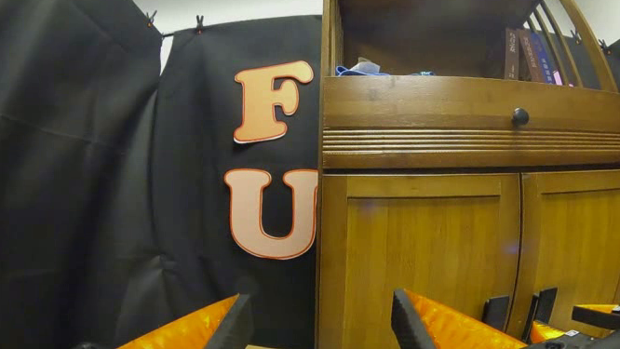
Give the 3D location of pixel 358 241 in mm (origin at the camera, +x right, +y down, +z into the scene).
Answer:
(60, 96, 360)

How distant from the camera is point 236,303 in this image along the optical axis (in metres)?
0.138

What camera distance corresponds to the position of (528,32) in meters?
0.527

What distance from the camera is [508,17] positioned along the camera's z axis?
0.591 meters

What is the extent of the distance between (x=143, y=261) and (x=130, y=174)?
11.98 inches

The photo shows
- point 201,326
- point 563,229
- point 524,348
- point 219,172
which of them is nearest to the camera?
point 524,348

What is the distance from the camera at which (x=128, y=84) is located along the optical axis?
2.638ft

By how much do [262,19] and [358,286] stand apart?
3.579ft

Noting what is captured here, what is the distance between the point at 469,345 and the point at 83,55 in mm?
968

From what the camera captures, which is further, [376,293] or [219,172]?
[219,172]

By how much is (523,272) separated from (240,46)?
110.2 centimetres

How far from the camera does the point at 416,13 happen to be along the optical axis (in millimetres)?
670

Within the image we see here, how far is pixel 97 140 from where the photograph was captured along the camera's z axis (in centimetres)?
68.0

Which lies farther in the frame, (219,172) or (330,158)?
(219,172)

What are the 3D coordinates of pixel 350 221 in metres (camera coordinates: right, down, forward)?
(0.050, 0.068, 0.365)

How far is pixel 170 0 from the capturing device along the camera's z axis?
5.220 feet

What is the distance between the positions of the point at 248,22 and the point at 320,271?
1062mm

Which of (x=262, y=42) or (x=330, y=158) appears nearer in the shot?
(x=330, y=158)

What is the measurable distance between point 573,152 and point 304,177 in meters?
0.655

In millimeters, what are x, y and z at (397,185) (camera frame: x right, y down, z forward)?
(107, 16, 356)

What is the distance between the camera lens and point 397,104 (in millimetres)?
373

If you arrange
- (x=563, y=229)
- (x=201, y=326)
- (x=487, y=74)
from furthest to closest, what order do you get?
1. (x=487, y=74)
2. (x=563, y=229)
3. (x=201, y=326)

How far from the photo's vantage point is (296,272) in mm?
828
